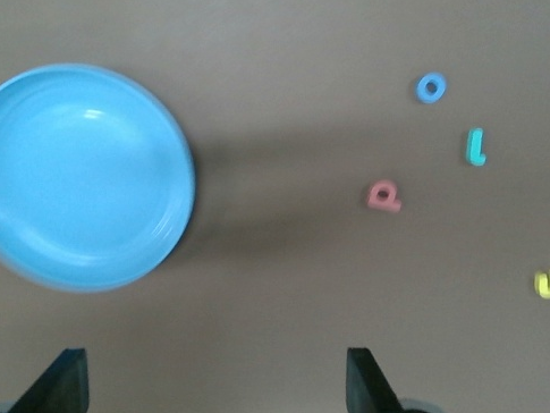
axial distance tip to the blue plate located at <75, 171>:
23.0 centimeters
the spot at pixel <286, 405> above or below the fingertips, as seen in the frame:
below
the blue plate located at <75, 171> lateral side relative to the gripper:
left
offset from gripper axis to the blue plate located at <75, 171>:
left by 14.1 centimeters and up by 5.9 centimeters
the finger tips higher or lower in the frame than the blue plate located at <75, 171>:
lower
